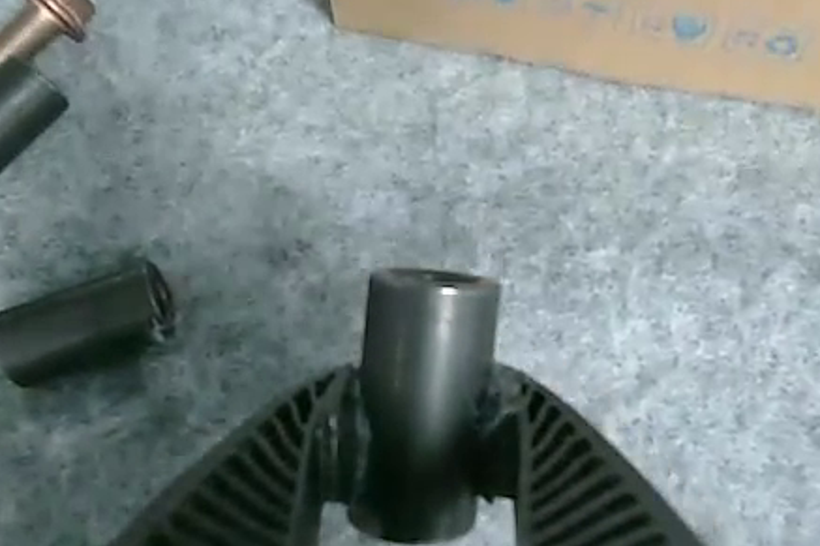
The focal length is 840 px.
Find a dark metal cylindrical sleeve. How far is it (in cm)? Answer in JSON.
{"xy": [98, 323], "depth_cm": 17.8}
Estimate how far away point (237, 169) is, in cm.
20.8
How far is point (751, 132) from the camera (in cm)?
21.6
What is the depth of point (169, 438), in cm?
17.9
